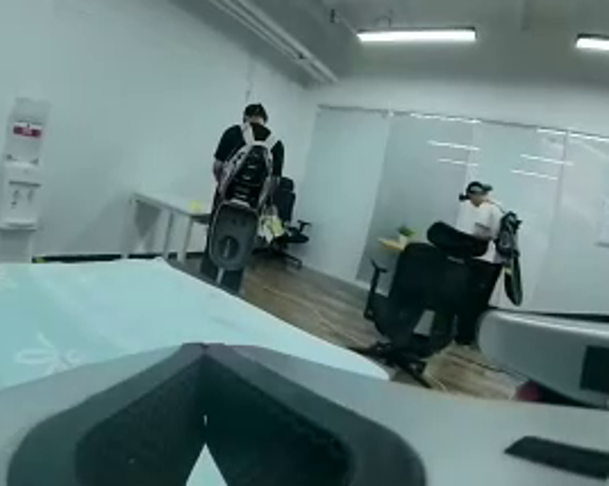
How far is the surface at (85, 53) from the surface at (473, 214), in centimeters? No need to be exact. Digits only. 433
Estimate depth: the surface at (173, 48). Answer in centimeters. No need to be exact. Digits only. 269
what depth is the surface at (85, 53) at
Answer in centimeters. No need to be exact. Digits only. 198
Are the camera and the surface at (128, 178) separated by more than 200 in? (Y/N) N
